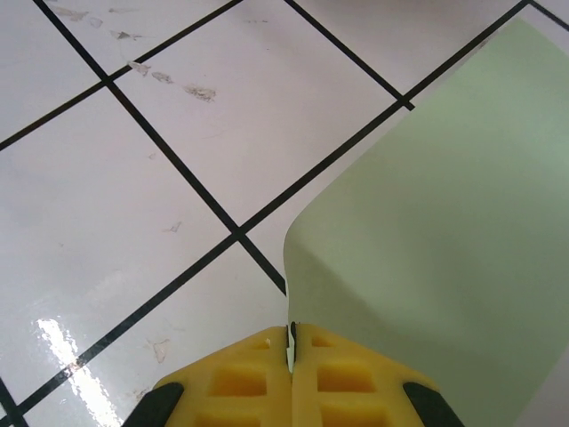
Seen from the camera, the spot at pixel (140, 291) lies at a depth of 135 mm.
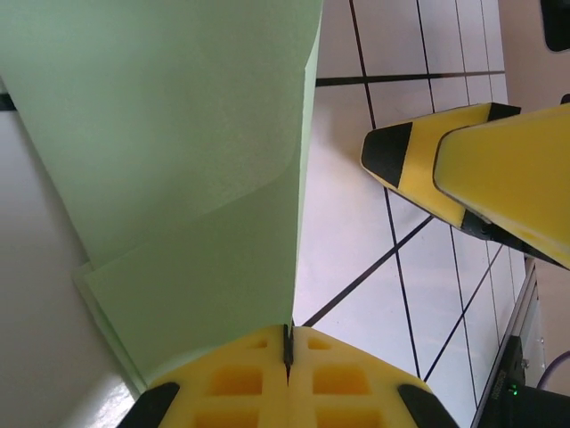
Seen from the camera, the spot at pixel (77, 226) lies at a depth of 88 mm.
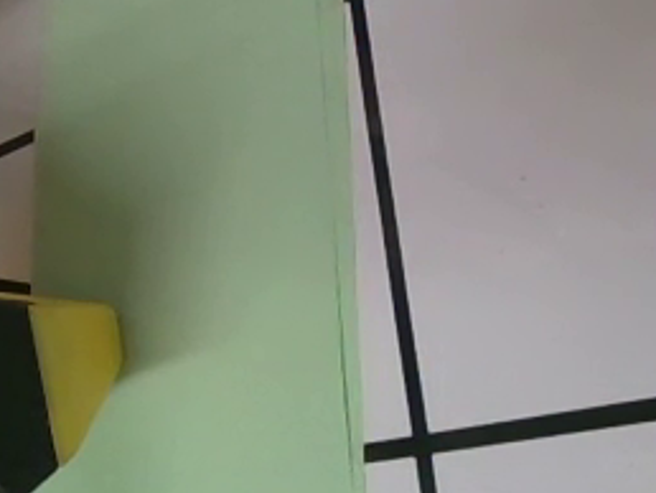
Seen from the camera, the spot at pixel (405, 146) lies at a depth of 211 mm.
